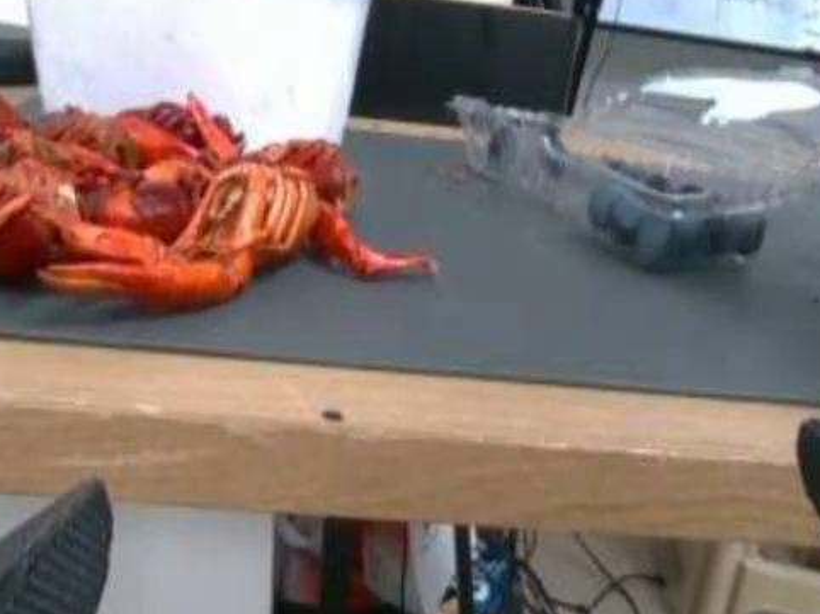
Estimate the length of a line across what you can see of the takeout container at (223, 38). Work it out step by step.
Real size ≈ 18.7 cm
Opposite edges: (30, 18), (358, 53)
Apparent size = √((358 - 30)² + (53 - 18)²) = 330 px
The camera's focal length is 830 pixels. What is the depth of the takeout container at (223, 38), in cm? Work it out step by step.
Distance from the camera = focal length × real size / apparent size = 830 × 18.7 / 330 = 47.0 cm
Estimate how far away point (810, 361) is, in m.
0.306
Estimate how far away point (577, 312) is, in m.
0.323
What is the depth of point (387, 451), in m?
0.231
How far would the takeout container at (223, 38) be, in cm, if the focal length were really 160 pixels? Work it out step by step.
Distance from the camera = focal length × real size / apparent size = 160 × 18.7 / 330 = 9.1 cm
